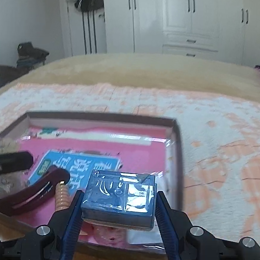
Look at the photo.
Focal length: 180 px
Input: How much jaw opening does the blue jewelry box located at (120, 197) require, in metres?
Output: 0.042 m.
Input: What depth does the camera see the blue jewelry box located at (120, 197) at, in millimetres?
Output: 103 mm.
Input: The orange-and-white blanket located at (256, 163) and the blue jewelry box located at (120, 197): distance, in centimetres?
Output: 26.2 cm.
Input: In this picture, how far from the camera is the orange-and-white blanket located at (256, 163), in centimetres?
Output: 23.9 cm.
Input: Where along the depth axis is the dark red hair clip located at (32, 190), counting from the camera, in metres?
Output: 0.193 m.
